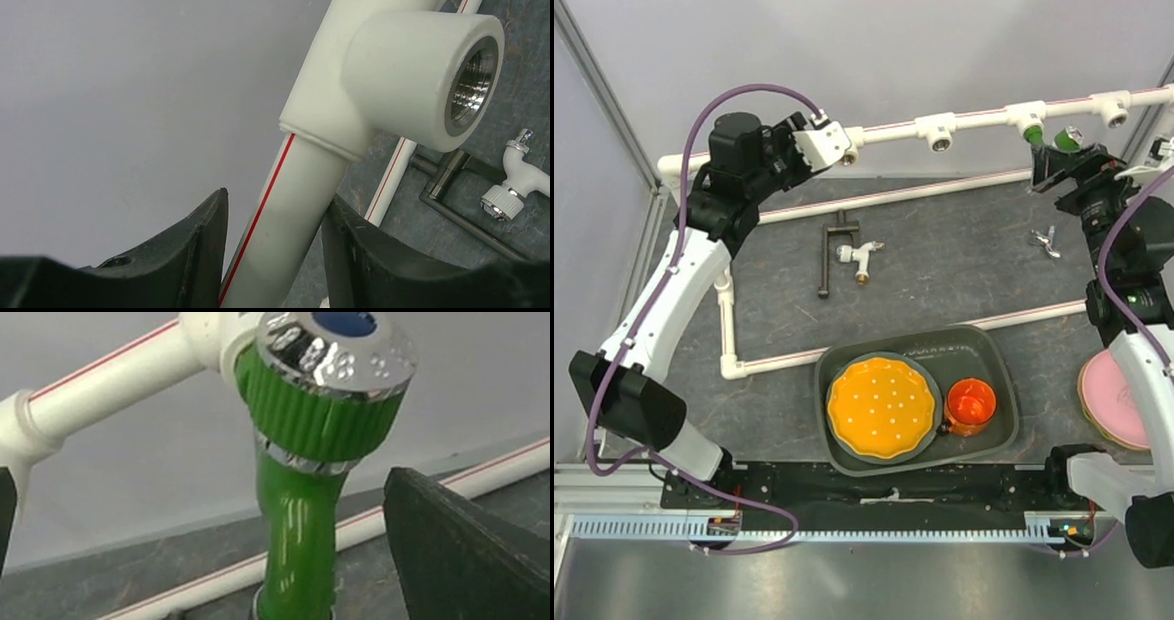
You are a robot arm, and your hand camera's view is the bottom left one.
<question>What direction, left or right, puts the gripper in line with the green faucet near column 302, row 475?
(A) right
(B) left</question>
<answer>(A)</answer>
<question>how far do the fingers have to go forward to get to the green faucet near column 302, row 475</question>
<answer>0.8 cm</answer>
